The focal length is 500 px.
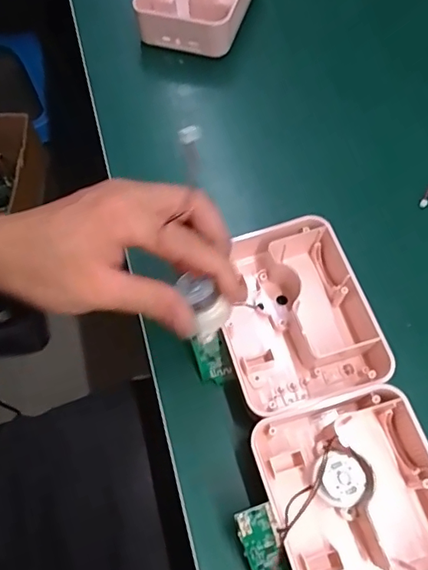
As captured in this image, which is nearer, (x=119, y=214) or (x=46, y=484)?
(x=119, y=214)

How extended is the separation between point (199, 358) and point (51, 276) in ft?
0.43

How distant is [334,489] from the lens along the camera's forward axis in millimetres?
302

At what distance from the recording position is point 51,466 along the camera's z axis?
40.9 centimetres

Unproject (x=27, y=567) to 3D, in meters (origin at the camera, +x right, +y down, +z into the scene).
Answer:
(-0.146, 0.222, 0.385)

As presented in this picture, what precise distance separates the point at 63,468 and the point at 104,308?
0.21 metres

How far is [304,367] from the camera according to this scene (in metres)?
0.36

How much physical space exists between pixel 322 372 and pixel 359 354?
2.9 centimetres

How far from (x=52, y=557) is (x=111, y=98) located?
543 mm

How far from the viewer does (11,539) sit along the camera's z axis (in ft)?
1.27

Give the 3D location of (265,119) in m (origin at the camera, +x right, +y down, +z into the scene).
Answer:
(0.056, -0.185, 0.556)

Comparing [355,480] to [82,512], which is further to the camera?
[82,512]

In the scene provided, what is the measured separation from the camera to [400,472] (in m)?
0.33

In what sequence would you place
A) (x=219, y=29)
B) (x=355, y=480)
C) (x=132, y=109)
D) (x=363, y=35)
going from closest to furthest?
1. (x=355, y=480)
2. (x=219, y=29)
3. (x=363, y=35)
4. (x=132, y=109)

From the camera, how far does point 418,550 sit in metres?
0.32

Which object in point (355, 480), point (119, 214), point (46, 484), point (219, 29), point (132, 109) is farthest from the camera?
point (132, 109)

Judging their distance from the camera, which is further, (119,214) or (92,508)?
(92,508)

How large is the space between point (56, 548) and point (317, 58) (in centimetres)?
53.4

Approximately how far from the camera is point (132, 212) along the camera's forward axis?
26.8 centimetres

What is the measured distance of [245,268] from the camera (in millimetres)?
390

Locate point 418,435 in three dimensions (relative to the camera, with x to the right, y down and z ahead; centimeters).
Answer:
(12.4, 9.2, 31.8)

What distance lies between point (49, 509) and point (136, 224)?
271 millimetres

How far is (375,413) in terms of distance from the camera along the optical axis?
346 mm
